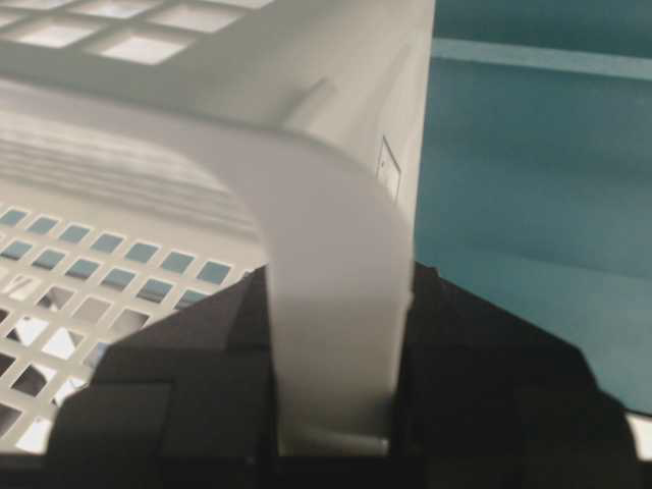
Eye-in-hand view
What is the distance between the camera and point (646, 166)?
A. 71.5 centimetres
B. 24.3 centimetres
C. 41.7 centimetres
C.
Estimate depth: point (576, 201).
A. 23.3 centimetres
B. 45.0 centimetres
B.
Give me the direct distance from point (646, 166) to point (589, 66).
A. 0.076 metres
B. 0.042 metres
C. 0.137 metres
A.
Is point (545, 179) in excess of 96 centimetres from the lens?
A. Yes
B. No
B.
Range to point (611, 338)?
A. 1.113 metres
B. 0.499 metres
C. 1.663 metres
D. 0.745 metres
B.
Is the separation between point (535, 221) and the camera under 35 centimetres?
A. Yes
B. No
B.
